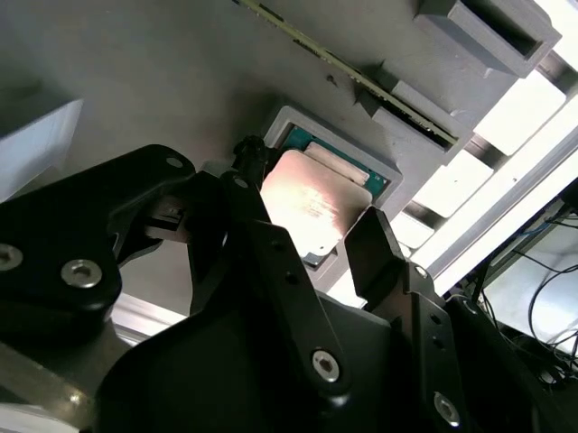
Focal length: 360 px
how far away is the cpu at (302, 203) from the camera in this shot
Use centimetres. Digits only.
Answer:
14.7
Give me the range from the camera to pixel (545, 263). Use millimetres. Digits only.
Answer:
1122
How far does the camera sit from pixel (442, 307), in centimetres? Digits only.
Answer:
11.3
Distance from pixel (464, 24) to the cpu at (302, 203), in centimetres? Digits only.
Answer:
8.2
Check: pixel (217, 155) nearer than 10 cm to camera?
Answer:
No.
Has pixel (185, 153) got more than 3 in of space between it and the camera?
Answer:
Yes.
